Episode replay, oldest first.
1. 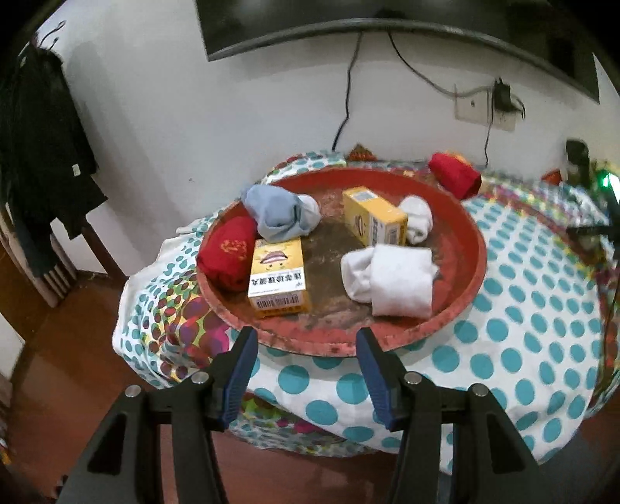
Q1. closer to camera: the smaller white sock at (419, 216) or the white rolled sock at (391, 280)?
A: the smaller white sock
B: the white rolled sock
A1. B

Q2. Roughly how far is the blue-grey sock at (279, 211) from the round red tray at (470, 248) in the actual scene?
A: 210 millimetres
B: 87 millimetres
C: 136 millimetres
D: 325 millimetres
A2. A

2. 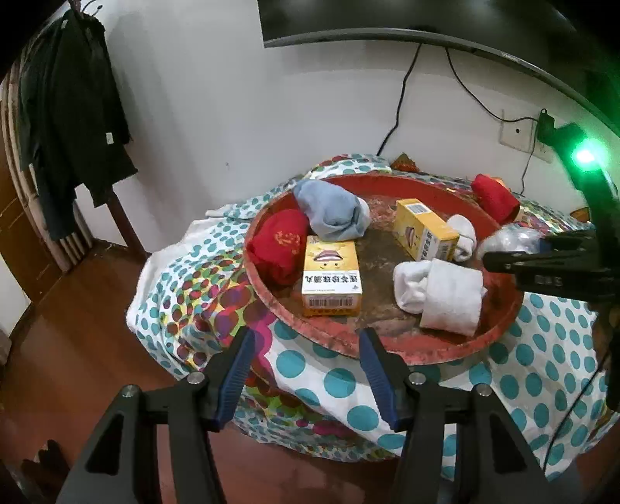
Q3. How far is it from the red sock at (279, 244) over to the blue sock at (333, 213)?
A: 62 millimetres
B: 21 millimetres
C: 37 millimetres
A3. A

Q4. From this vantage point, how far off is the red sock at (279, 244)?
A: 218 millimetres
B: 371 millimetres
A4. A

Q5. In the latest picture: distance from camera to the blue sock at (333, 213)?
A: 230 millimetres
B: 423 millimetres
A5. A

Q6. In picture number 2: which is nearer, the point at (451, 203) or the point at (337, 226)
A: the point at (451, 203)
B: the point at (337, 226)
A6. B

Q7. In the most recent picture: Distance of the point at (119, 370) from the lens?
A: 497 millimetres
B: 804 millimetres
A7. B

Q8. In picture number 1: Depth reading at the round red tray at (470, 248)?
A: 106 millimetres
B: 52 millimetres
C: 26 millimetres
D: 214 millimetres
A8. D

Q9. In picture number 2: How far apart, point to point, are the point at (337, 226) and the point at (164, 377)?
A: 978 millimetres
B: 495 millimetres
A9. A

